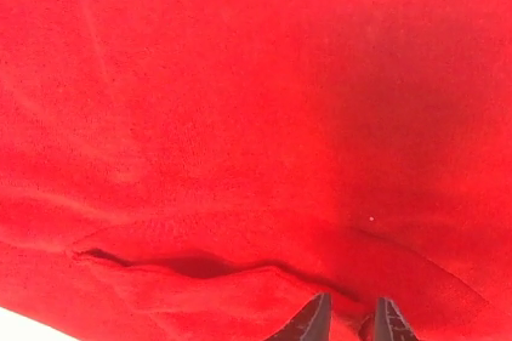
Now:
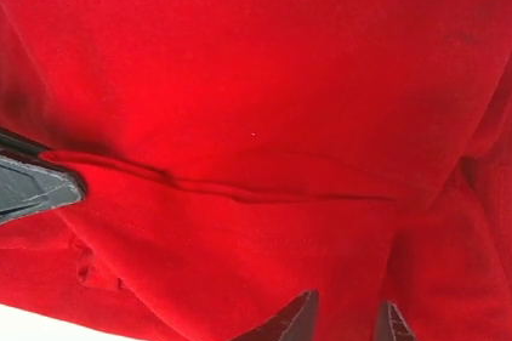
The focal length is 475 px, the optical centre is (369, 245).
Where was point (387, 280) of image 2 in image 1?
out of view
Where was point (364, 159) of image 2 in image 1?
[501, 272]
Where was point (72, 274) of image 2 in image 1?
[81, 266]
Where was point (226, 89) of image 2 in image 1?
[381, 151]
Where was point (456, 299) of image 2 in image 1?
out of view
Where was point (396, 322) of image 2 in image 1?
on the gripper
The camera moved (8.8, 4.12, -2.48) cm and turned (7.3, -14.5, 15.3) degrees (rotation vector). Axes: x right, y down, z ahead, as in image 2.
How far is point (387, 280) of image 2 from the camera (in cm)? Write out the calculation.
In image 1: out of view, so can't triangulate
Depth ~ 18.8 cm
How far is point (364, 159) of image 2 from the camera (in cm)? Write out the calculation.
In image 1: (501, 272)
Lens distortion: small
Corrected for the turn = (501, 272) rotated by (-7.3, 14.5, -15.3) degrees = (656, 282)
Parallax in x = 656 - 364 = 292 px
Pixels from centre = 656 - 369 = 287 px
Depth = (focal length * move right - pixels from centre * move ahead) / parallax = (475 * 8.8 - 287 * (-2.48)) / 292 = (4180 - (-711.76)) / 292 = 4891.76 / 292 = 16.8 cm
